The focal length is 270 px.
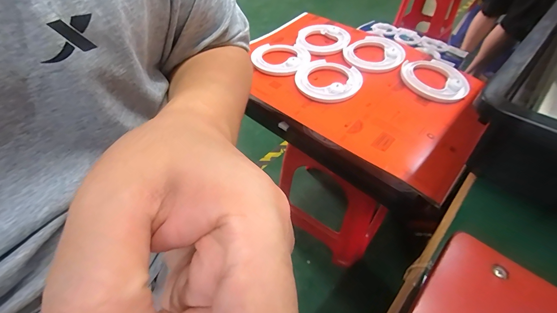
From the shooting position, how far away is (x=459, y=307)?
13.4 cm

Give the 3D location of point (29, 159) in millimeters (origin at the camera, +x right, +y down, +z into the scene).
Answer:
(-181, 2, 197)

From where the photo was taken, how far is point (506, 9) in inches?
51.69

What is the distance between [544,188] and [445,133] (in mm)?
287

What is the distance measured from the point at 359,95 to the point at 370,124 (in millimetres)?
86

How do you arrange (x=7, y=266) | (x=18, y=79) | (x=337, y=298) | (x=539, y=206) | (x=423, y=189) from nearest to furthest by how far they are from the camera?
1. (x=18, y=79)
2. (x=7, y=266)
3. (x=539, y=206)
4. (x=423, y=189)
5. (x=337, y=298)

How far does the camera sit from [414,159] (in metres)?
0.438

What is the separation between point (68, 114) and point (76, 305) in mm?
174

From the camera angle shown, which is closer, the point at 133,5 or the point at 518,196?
the point at 133,5

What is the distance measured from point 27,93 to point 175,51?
118mm

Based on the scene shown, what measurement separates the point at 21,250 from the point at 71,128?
0.095 meters

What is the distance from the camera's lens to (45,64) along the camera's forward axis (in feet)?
0.535

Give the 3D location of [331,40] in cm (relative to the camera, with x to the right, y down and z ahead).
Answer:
(13.5, -29.7, 69.3)

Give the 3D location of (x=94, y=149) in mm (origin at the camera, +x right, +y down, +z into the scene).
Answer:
(-152, -6, 224)

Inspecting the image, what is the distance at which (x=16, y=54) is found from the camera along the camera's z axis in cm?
15.6

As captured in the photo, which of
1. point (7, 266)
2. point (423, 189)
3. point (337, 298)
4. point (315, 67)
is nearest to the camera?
point (7, 266)

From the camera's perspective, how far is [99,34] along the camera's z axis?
170 mm

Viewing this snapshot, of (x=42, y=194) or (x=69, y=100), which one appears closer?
(x=69, y=100)

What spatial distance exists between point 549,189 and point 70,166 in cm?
36.8

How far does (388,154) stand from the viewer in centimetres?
44.0

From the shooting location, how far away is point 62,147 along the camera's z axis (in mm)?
209

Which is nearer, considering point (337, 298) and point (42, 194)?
point (42, 194)

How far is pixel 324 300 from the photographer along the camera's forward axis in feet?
2.592
